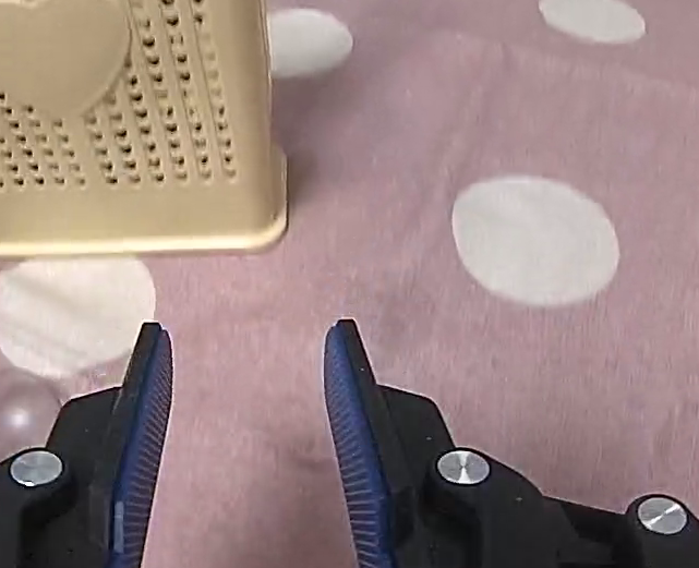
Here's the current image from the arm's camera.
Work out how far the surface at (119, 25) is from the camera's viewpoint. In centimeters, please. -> Depth: 18 cm.
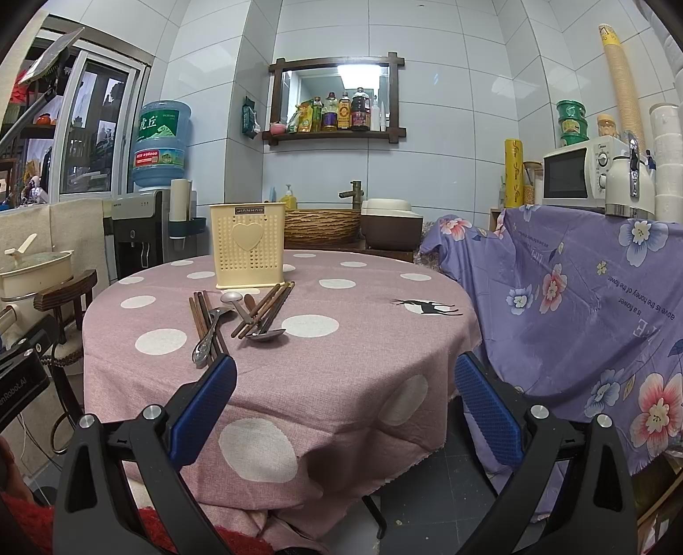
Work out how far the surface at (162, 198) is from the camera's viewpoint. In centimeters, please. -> Depth: 85 cm.
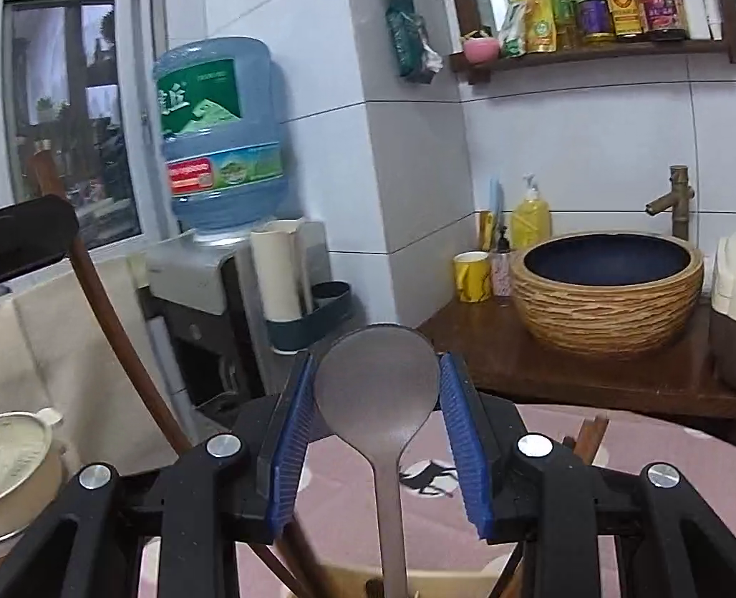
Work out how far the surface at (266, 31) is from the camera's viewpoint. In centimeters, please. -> Depth: 84 cm.
